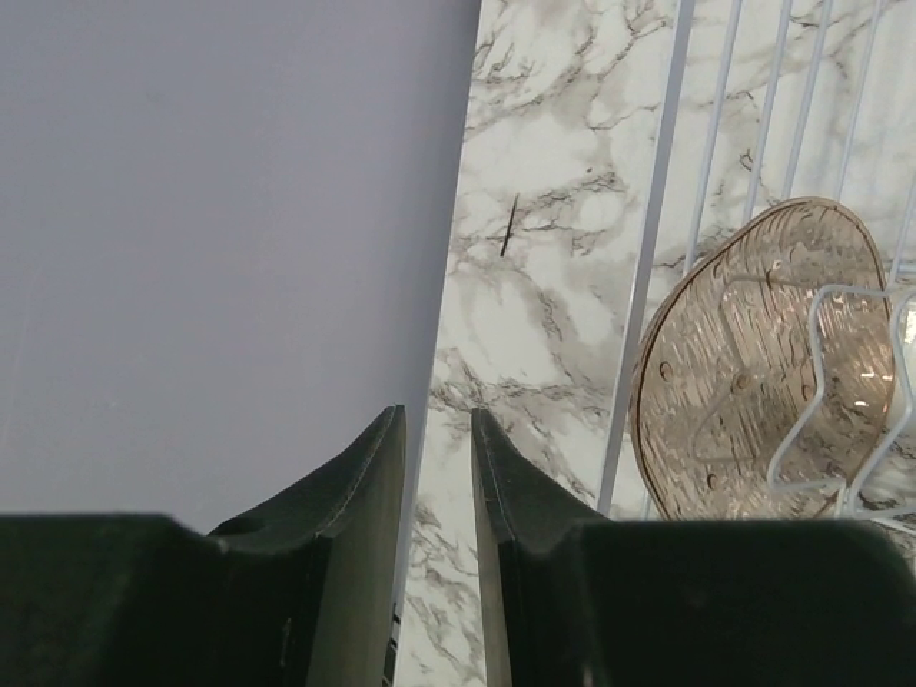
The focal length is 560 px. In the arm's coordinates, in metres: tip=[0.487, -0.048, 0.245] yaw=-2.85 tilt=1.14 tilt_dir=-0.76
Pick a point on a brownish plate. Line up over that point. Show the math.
Brownish plate: pixel (723, 385)
Spot straight below the gripper: (758, 393)
Error right in the image ≈ 0.027 m, ignoring height (the point only appears left of the landing spot because of the viewpoint)
Error up in the image ≈ 0.007 m
Image right, in the arm's axes = (cos(yaw), sin(yaw)) = (cos(-2.85), sin(-2.85)) = (-0.958, -0.287)
Image up, in the arm's axes = (-sin(yaw), cos(yaw)) = (0.287, -0.958)
Move = error right × image right + error up × image up = 0.027 × (-0.958, -0.287) + 0.007 × (0.287, -0.958) = (-0.024, -0.014) m
Target = tip + move = (0.487, -0.048) + (-0.024, -0.014) = (0.463, -0.062) m
Length of the move = √((-0.024)² + (-0.014)²) = 0.028 m
Lined up to begin with (within 0.02 m)? 0.028 ≥ 0.02, so no
